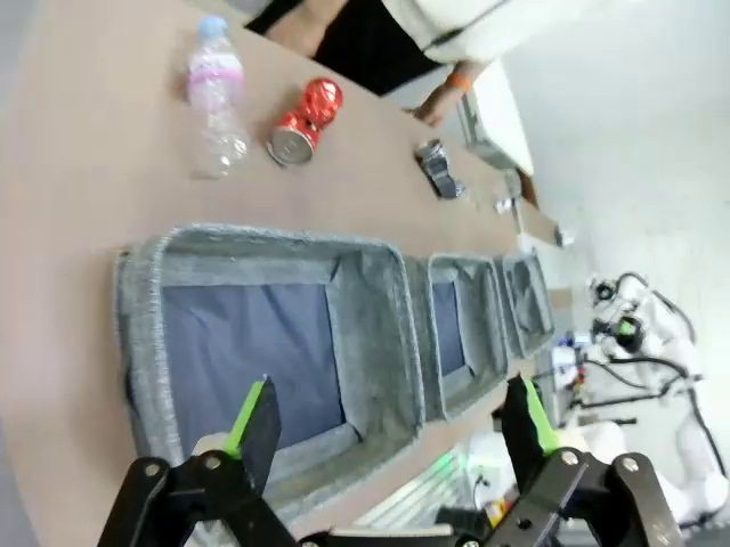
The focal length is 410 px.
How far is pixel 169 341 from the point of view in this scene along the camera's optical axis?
0.991 feet

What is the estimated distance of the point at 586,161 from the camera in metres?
3.228

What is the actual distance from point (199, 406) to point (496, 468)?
0.864 metres

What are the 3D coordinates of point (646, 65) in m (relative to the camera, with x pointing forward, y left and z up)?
(2.131, -1.945, 1.503)

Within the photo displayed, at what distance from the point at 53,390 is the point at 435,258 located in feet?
1.466

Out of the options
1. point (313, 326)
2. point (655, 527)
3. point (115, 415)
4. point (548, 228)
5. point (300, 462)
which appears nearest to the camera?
point (655, 527)

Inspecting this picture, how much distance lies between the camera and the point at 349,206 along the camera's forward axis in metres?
0.535

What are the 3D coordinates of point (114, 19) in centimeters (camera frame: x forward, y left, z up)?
(28.2, 24.0, 24.8)

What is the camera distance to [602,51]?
211.3 centimetres

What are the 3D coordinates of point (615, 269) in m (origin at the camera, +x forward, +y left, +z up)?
(3.139, -2.144, 0.096)

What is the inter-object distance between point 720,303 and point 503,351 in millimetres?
3279

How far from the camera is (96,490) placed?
23.0 centimetres

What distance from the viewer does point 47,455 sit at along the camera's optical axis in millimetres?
207

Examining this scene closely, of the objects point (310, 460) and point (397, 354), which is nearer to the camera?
point (310, 460)

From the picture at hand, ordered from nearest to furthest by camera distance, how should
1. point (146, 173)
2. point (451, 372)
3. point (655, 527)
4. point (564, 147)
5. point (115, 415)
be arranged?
point (655, 527) < point (115, 415) < point (146, 173) < point (451, 372) < point (564, 147)

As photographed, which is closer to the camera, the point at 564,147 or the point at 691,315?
the point at 691,315

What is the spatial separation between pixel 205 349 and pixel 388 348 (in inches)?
8.18

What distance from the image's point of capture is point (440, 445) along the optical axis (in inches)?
24.59

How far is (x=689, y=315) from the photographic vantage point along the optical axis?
2735mm

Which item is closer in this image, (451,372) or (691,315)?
(451,372)

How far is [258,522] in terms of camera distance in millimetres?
78

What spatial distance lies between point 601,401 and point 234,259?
305.9cm

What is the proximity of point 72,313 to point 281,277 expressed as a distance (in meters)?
0.209
